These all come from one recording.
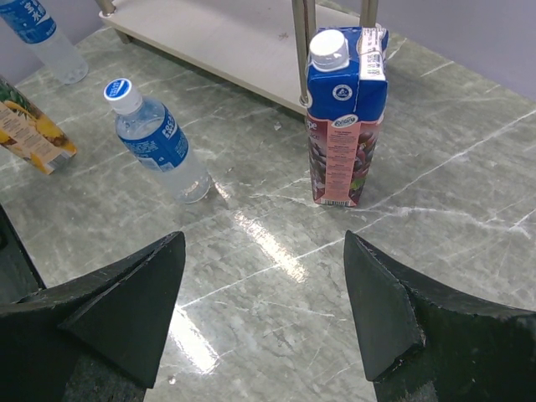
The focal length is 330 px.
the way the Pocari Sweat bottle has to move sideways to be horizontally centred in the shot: right.
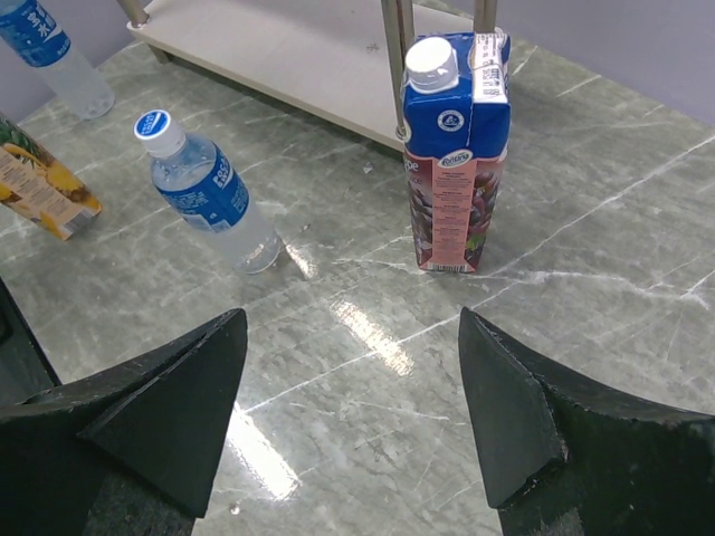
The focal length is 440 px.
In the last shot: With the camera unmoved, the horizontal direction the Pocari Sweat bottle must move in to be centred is right.
